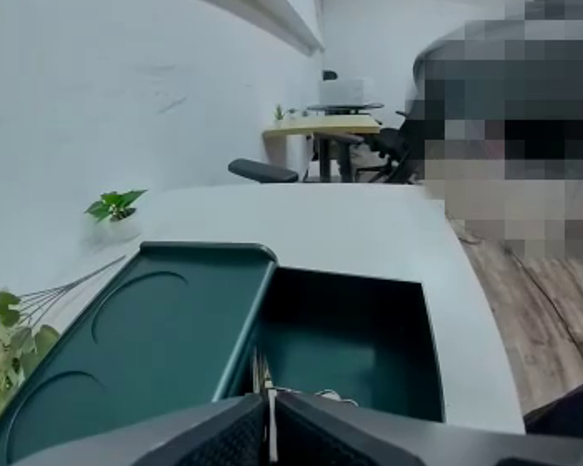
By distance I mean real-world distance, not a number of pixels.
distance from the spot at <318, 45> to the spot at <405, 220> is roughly 3.038 m
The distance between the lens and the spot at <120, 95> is 0.438 m.
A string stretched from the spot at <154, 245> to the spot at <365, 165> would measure 2.655 m.
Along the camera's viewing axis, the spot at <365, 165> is 2.604 m out.
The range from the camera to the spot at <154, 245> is 0.214 m.
